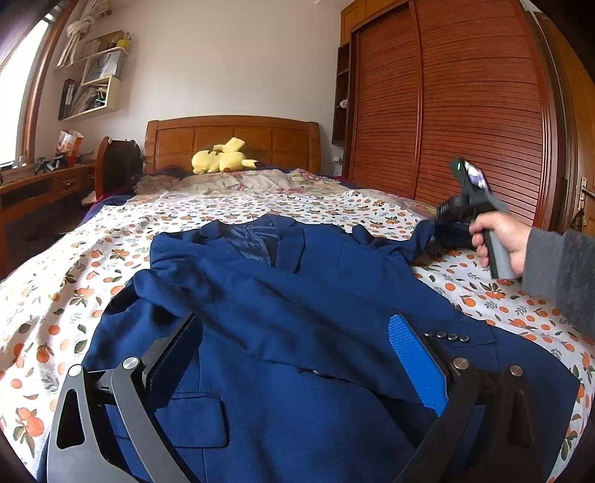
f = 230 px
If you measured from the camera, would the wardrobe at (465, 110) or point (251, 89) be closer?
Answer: The wardrobe at (465, 110).
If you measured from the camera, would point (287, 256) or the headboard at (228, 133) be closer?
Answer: Point (287, 256).
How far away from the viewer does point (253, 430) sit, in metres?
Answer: 0.125 m.
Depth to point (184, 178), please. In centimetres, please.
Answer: 137.7 cm.
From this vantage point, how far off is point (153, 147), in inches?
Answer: 56.8 in.
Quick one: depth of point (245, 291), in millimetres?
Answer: 283 mm.
